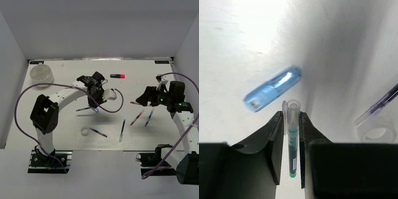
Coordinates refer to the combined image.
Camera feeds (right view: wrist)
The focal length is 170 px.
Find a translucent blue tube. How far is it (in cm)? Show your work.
Location: (272, 89)
Opposite edges: (247, 107), (300, 69)
Span in pixels = √((300 - 247)² + (107 - 69)²) = 65 px
Actual span ≈ 8.7 cm
Distance = focal length × actual span / span in pixels = 170 × 8.7 / 65 = 22.8 cm
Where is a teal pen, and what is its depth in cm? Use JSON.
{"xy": [291, 155], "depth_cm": 18.1}
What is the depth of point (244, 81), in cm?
22.7
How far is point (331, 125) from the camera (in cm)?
25.8
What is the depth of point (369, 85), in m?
0.227
